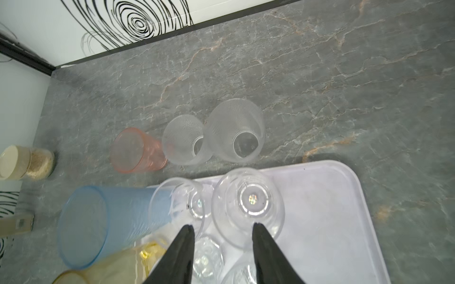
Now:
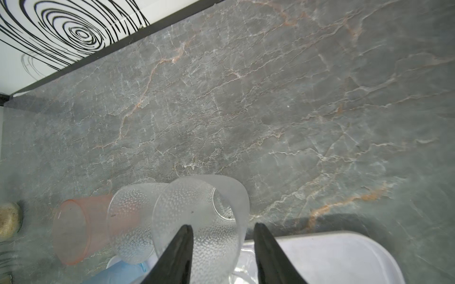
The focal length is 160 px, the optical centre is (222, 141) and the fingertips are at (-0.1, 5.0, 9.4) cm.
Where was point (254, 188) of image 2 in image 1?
[265, 137]
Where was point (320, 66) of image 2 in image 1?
[316, 60]
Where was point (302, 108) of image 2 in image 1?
[303, 85]
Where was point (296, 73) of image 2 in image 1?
[300, 63]
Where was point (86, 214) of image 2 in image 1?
[144, 139]
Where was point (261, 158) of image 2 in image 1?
[272, 117]
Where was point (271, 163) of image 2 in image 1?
[279, 120]
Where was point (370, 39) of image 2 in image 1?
[349, 46]
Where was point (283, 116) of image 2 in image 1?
[290, 89]
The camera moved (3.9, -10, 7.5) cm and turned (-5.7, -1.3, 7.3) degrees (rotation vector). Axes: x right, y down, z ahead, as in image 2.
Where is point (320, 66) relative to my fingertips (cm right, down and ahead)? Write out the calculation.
In image 1: (316, 60)
Lens distortion: small
With the camera's turn undone = (316, 60) rotated by (5.7, 1.3, -7.3) degrees = (314, 25)
Shift in y = 25 - 66 = -41 px
Pixels from centre = 25 - 141 = -116 px
Depth = (focal length · move down - pixels from centre · move ahead) / shift = (160 · (-10) - (-116) · 7.5) / (-41) = (-1600 - (-870)) / (-41) = -730 / (-41) = 17.8 cm
Right of the camera ≈ 11.0 cm
Down from the camera ≈ -7.8 cm
Offset = (right, down, depth) - fingertips = (11.0, -7.8, 17.8) - (-0.1, 5.0, 9.4) = (11.1, -12.8, 8.4) cm
Between the fingers? no
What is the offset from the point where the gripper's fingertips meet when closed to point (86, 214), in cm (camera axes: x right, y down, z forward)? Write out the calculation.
In image 1: (144, 139)
Lens distortion: small
With the camera's turn undone = (144, 139) rotated by (5.7, 1.3, -7.3) degrees = (148, 133)
Shift in y = 133 - 214 = -81 px
Pixels from centre = 133 - 141 = -8 px
Depth = (focal length · move down - pixels from centre · move ahead) / shift = (160 · (-10) - (-8) · 7.5) / (-81) = (-1600 - (-60)) / (-81) = -1540 / (-81) = 19.0 cm
Right of the camera ≈ -16.2 cm
Down from the camera ≈ 8.2 cm
Offset = (right, down, depth) - fingertips = (-16.2, 8.2, 19.0) - (-0.1, 5.0, 9.4) = (-16.1, 3.2, 9.6) cm
Between the fingers? no
